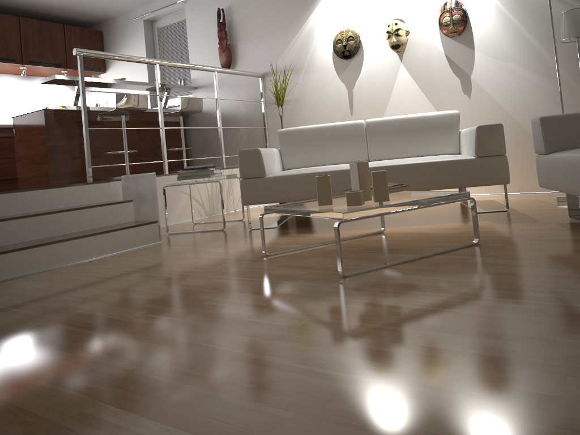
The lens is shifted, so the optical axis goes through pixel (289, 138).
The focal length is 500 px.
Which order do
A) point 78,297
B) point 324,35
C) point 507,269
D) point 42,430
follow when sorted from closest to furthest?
point 42,430, point 507,269, point 78,297, point 324,35

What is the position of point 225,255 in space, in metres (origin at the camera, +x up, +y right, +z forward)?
(-0.63, -0.35, 2.67)

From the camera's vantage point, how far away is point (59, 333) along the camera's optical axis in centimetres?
158

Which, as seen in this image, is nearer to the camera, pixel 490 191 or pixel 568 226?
pixel 568 226

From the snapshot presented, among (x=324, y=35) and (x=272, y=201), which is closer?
(x=272, y=201)

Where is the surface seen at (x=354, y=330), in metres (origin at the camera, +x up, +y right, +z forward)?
(-0.52, 0.18, 1.35)

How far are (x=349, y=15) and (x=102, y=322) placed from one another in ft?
13.4

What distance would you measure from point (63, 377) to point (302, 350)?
0.59 meters

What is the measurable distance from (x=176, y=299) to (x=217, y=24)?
15.3 feet

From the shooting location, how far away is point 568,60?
12.9 ft

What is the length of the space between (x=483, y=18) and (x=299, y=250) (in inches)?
113

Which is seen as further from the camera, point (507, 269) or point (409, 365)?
point (507, 269)

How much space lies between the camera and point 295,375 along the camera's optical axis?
3.63 feet

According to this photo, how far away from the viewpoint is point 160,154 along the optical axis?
6.01 meters

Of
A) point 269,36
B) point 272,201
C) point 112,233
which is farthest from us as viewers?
point 269,36

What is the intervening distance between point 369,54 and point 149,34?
3515 millimetres

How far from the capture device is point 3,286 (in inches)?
94.4

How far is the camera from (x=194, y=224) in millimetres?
4277

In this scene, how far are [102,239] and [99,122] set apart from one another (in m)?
2.65

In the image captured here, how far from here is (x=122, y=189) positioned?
3.88 meters

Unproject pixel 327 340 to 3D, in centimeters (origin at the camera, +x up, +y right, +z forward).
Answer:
(-53, 10, 130)

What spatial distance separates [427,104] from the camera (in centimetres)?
462

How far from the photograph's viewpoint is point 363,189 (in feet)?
7.57
